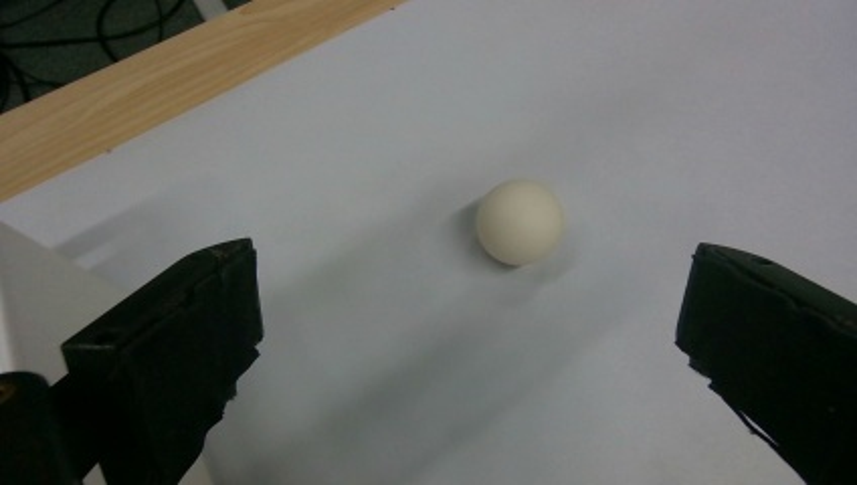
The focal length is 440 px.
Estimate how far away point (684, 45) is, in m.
0.27
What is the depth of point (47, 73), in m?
1.18
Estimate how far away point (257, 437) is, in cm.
18.9
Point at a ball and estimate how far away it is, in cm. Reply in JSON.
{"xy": [520, 225], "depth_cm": 18.9}
